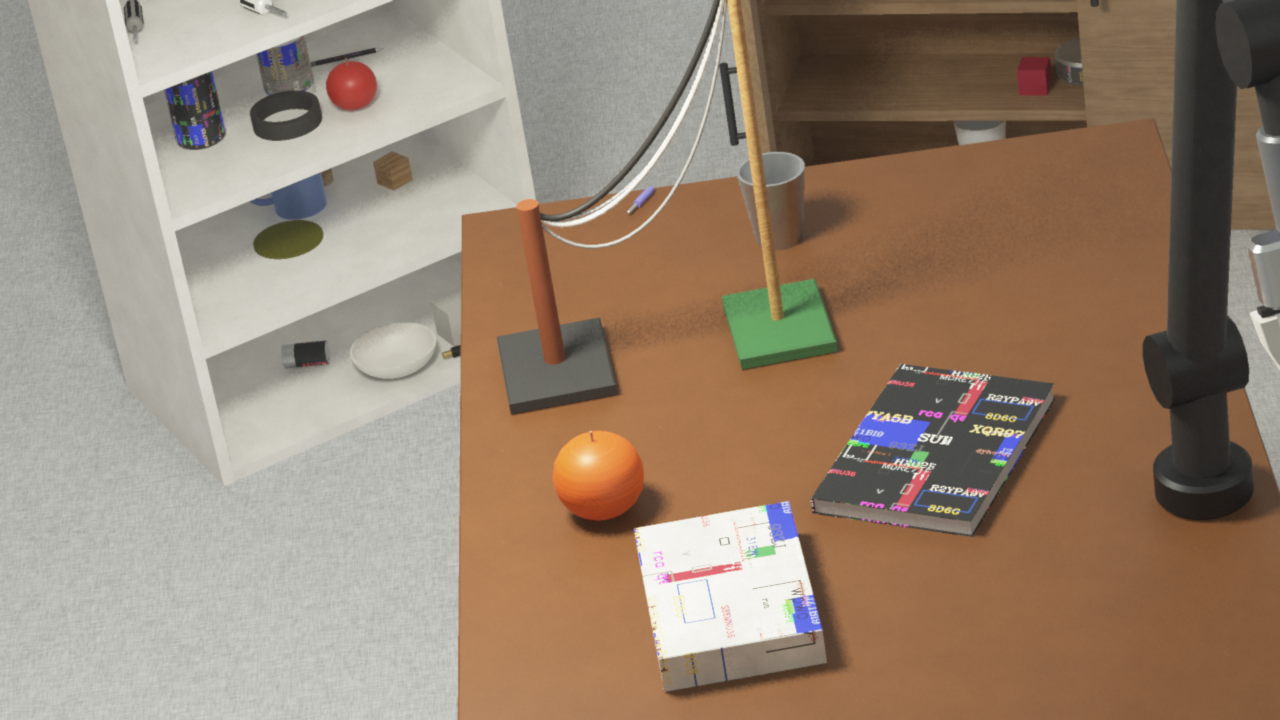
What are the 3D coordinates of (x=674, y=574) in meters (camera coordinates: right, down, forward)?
(0.030, 0.185, 3.085)

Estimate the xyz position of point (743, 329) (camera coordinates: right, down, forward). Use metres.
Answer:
(0.099, -0.029, 3.443)

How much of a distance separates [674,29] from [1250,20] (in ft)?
10.205

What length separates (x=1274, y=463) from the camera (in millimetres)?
4444

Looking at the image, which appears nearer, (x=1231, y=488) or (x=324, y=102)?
(x=1231, y=488)

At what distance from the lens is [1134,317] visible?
11.133 feet

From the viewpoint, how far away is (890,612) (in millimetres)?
3057

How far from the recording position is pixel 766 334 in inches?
135.03

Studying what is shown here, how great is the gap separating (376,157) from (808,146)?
2.108ft

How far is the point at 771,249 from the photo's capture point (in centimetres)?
340.7

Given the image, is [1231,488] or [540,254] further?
[540,254]

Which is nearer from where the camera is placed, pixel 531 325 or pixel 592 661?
pixel 592 661

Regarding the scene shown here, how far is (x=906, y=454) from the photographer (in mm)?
3223

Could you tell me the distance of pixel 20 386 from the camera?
5.015 metres

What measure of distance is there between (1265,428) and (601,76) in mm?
1445

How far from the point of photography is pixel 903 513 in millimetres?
3153

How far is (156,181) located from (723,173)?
1.054 meters
